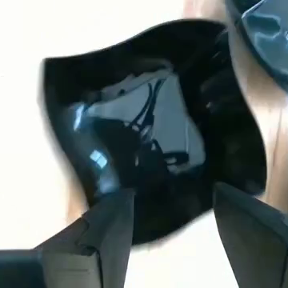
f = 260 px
- How far does the TCP still need to travel forward to reach the level of the wavy black plate at pixel (153,152)? In m, please. Roughly is fine.
- 0.03 metres
